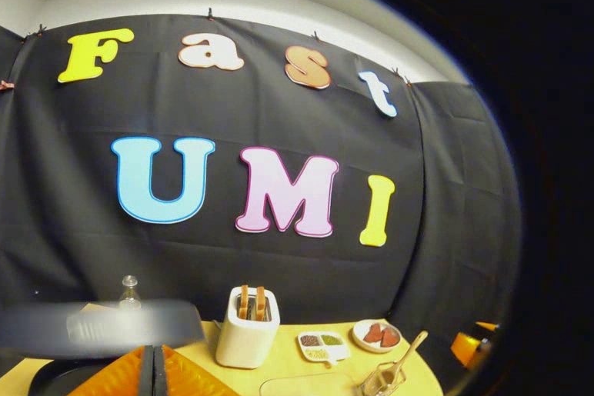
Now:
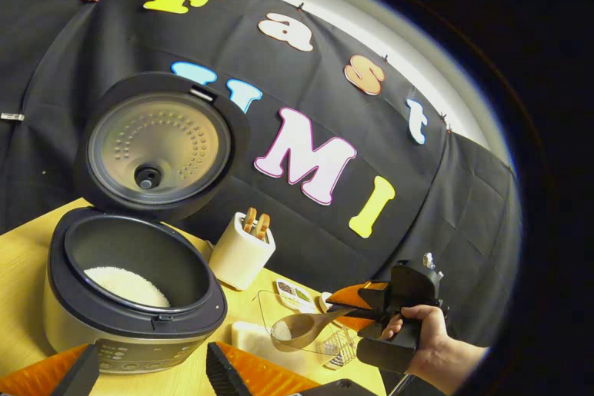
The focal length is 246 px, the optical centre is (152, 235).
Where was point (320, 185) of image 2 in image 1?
[314, 218]
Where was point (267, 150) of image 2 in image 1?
[244, 206]
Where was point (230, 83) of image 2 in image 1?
[177, 145]
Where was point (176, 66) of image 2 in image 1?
[116, 146]
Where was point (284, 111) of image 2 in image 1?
[245, 153]
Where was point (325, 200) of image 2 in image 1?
[325, 230]
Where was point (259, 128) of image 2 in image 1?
[227, 185]
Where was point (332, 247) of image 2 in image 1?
[350, 271]
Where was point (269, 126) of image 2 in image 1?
[236, 177]
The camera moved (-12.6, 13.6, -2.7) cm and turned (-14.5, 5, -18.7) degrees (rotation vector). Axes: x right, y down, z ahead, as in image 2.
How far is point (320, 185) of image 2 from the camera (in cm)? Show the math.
In image 1: (314, 218)
Lens distortion: too large to triangulate
Estimated depth ≈ 74.5 cm
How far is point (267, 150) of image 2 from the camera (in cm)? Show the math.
In image 1: (244, 206)
Lens distortion: too large to triangulate
Estimated depth ≈ 74.7 cm
